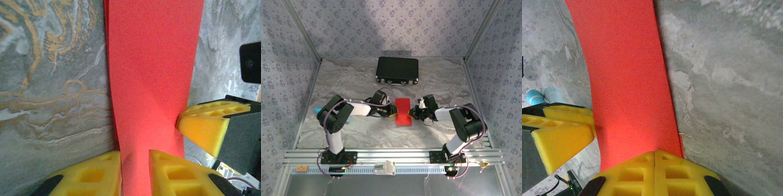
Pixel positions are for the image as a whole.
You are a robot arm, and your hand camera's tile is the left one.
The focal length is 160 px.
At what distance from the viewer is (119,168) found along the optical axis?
0.075m

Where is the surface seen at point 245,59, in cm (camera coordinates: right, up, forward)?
(12.2, 4.2, 17.1)

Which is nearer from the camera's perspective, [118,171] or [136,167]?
[118,171]

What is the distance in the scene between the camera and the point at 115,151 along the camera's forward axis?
8.6cm

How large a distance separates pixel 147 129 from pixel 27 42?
88 millimetres

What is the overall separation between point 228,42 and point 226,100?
10.3 centimetres

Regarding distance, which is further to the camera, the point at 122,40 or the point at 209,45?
the point at 209,45

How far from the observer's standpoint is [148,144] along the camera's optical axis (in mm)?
119

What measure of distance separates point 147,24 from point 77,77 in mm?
50

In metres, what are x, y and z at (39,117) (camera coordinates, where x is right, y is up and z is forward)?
(-0.033, -0.007, 0.057)

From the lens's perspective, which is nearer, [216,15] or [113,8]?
[113,8]

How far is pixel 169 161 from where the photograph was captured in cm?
7.3

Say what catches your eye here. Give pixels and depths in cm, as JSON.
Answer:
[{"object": "paper", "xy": [151, 73], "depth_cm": 10.0}]

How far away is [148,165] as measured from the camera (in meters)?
0.125

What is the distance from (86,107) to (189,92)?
4.47 inches

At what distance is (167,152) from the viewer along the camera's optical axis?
150 mm

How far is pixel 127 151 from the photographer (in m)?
0.101

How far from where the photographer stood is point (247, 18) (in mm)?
280
